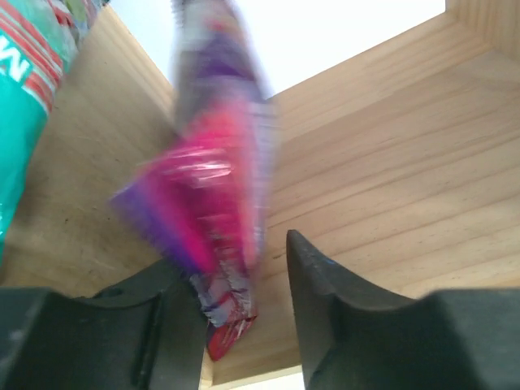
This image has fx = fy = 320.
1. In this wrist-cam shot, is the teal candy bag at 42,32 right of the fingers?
no
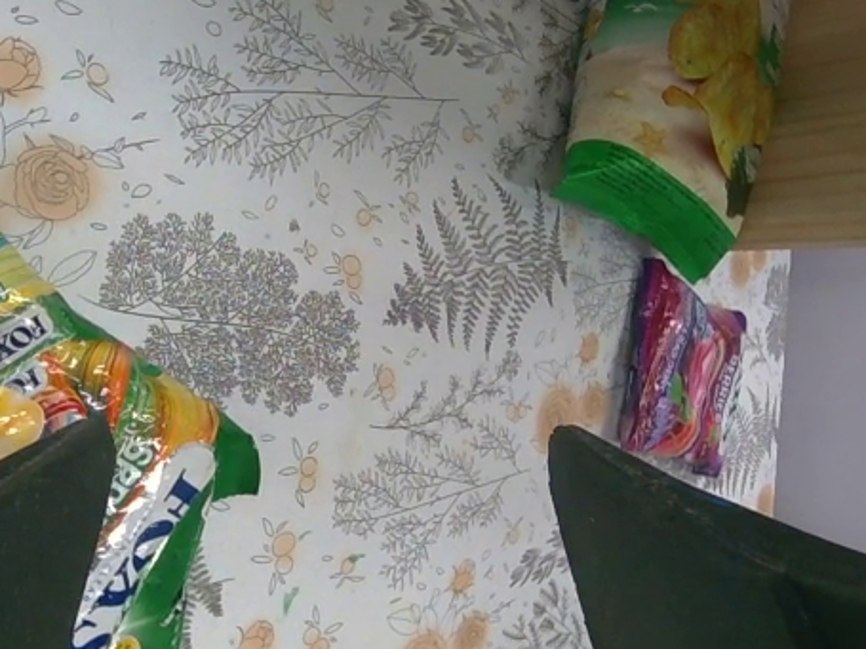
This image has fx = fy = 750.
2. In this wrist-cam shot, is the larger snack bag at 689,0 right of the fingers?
yes
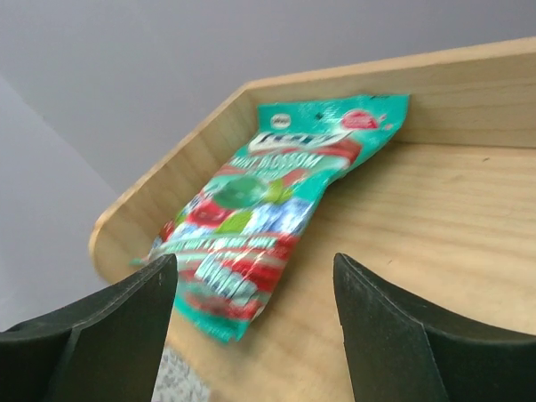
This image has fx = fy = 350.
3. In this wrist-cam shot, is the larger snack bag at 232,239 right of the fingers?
no
